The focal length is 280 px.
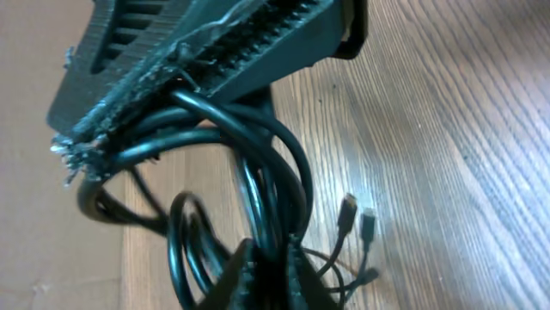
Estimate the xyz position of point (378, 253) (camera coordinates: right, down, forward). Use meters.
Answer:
(0.111, 0.106, 0.301)

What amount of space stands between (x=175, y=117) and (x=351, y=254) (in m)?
0.29

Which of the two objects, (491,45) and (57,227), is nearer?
(491,45)

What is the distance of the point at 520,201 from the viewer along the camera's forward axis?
0.25m

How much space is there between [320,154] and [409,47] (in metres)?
0.17

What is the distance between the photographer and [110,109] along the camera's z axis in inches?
2.39

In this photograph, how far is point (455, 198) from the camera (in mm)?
279

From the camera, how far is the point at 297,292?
6.1 cm

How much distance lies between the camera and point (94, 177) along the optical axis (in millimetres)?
68

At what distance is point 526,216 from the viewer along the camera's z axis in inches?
9.86

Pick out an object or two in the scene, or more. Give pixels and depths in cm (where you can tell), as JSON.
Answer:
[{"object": "cables", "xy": [257, 172]}, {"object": "wooden table", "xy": [447, 129], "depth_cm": 29.7}]

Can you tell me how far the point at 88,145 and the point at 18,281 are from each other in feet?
1.54

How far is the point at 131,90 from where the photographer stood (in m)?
0.06

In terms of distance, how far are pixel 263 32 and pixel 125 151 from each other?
48mm

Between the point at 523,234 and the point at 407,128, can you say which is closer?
the point at 523,234

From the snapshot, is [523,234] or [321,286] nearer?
[321,286]

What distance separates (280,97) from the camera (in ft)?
1.35

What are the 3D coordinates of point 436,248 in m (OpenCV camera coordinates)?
(0.161, 0.093, 0.277)
